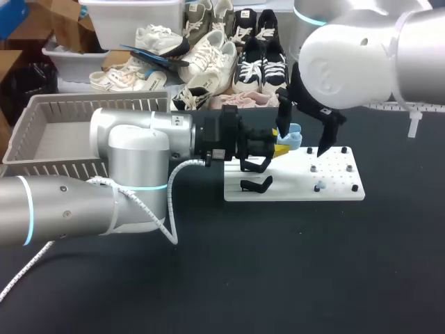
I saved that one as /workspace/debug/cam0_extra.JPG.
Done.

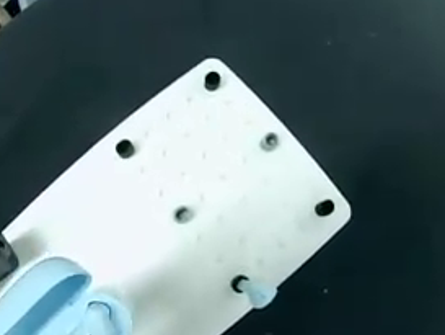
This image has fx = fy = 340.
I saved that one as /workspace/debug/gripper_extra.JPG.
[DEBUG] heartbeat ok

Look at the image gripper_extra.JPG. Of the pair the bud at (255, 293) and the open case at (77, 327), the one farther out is the bud.
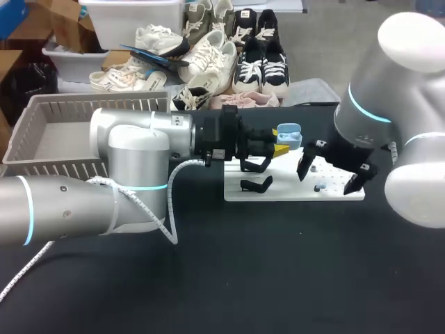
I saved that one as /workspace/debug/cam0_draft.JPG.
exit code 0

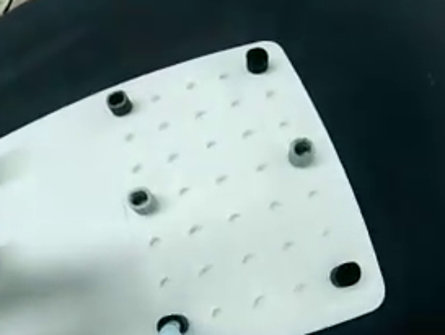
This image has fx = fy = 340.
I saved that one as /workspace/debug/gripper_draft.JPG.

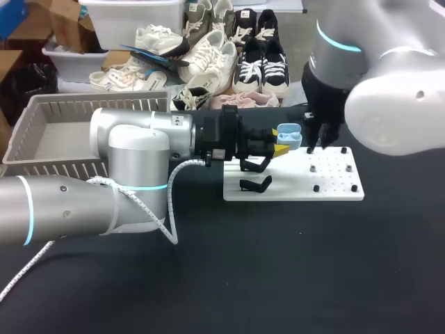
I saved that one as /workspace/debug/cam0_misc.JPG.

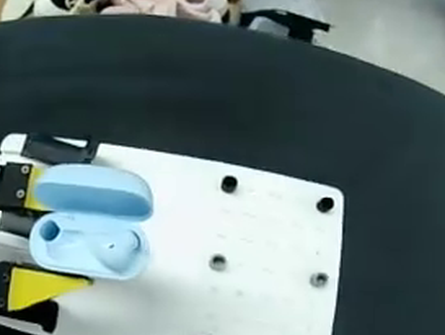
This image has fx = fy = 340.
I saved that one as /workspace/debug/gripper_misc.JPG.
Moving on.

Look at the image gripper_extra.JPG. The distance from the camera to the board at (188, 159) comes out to 0.239 metres.
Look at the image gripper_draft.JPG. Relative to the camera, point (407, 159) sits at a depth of 0.175 metres.
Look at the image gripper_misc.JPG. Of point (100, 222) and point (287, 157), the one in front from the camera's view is point (100, 222).
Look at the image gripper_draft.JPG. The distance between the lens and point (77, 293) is 0.150 metres.
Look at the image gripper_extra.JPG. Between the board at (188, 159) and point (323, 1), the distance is 0.209 metres.
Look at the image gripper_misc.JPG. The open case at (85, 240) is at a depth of 0.123 metres.
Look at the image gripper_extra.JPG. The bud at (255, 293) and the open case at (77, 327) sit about 0.117 metres from each other.
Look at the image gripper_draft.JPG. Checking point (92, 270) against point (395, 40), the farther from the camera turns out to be point (395, 40).
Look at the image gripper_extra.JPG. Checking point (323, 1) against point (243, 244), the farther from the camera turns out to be point (323, 1).
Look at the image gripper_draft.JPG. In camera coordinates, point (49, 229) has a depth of 0.165 metres.
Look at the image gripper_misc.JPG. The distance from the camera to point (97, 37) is 0.332 metres.
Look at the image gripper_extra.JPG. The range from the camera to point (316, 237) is 0.236 metres.
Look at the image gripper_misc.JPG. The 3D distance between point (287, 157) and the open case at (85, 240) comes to 0.210 metres.
